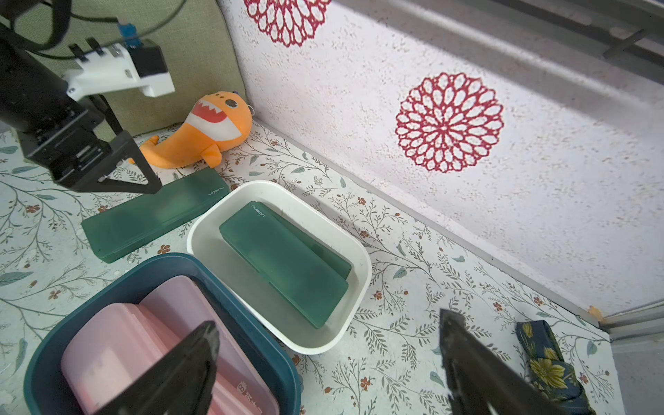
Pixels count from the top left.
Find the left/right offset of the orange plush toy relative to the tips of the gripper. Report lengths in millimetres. 241 to the left
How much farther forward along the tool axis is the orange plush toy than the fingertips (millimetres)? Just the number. 377
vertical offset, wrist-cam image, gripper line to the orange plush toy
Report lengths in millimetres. 5 up
